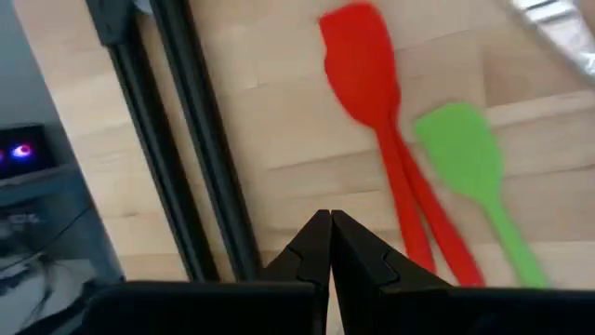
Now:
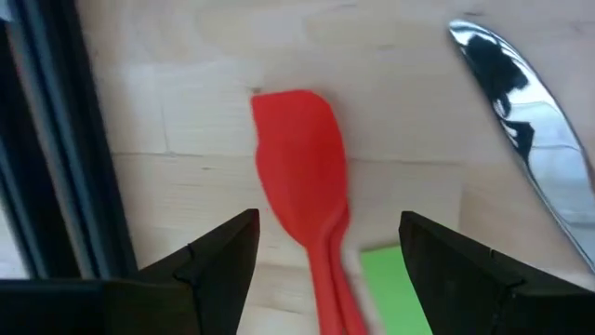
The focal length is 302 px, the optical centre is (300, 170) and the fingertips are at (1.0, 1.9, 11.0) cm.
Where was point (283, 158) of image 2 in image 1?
[344, 60]
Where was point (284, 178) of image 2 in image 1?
[347, 75]
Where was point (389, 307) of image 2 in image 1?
[442, 161]
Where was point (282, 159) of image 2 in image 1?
[344, 61]
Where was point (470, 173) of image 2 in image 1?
[480, 35]
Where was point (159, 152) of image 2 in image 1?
[251, 87]
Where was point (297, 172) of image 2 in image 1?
[356, 68]
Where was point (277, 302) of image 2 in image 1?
[354, 187]
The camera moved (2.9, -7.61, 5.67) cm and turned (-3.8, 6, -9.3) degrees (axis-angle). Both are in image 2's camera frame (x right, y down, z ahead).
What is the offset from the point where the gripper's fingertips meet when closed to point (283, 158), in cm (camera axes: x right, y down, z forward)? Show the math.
Match in image 1: (344, 60)
Lens distortion: small
With the camera's turn undone = (344, 60) rotated by (3.8, -6, 9.3) degrees = (332, 45)
Disparity in y = 45 - 158 = -113 px
Pixels from centre = 45 - 170 = -125 px
Depth = (focal length × move down - pixels from centre × move ahead) / disparity = (302 × (-7.61) - (-125) × 5.67) / (-113) = (-2298.22 - (-708.75)) / (-113) = -1589.47 / (-113) = 14.1 cm
Right of the camera = (x - centre x) × depth / focal length = (283 - 300) × 14.1 / 302 = -0.8 cm
Down from the camera = (y - centre y) × depth / focal length = (158 - 170) × 14.1 / 302 = -0.6 cm
From the fingertips = (right, down, depth) - fingertips = (-0.8, -0.6, 14.1) - (1.0, 1.9, 11.0) = (-1.8, -2.5, 3.1) cm
Between the fingers? no
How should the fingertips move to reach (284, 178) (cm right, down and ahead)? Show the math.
Match in image 1: (347, 75)
Lens distortion: small
With the camera's turn undone = (347, 75) rotated by (3.8, -6, 9.3) degrees = (332, 60)
Disparity in y = 60 - 178 = -118 px
Pixels from centre = 60 - 170 = -110 px
Depth = (focal length × move down - pixels from centre × move ahead) / disparity = (302 × (-7.61) - (-110) × 5.67) / (-118) = (-2298.22 - (-623.7)) / (-118) = -1674.52 / (-118) = 14.2 cm
Right of the camera = (x - centre x) × depth / focal length = (284 - 300) × 14.2 / 302 = -0.8 cm
Down from the camera = (y - centre y) × depth / focal length = (178 - 170) × 14.2 / 302 = 0.4 cm
From the fingertips = (right, down, depth) - fingertips = (-0.8, 0.4, 14.2) - (1.0, 1.9, 11.0) = (-1.8, -1.5, 3.2) cm
Between the fingers? no
